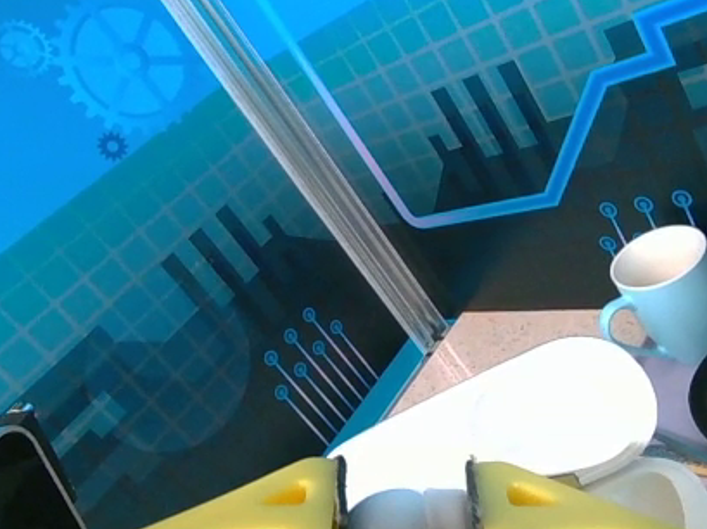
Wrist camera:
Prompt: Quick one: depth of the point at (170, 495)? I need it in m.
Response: 0.727 m

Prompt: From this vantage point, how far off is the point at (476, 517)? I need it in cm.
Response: 7.4 cm

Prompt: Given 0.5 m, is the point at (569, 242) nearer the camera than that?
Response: No

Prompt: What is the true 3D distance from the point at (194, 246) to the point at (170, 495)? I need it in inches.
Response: 10.5 in

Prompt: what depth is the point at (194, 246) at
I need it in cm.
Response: 76.7 cm

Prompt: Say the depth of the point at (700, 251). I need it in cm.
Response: 53.3 cm

